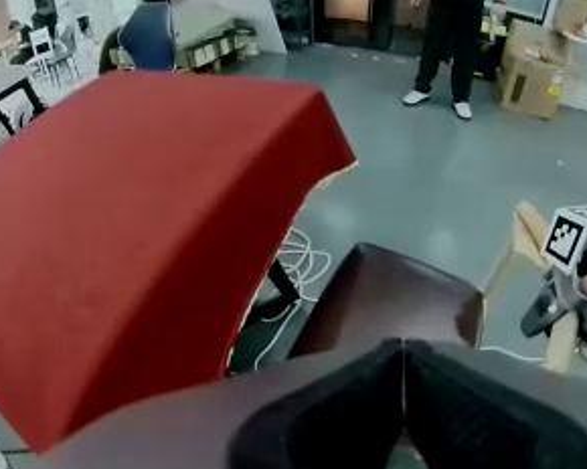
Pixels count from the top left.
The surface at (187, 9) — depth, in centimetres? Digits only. 291.6
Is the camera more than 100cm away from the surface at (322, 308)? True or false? false
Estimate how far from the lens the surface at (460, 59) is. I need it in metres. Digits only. 1.675
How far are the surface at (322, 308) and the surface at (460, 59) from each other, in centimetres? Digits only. 201.1
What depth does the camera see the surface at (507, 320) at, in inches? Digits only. 36.4
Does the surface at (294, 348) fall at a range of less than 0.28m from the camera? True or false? false
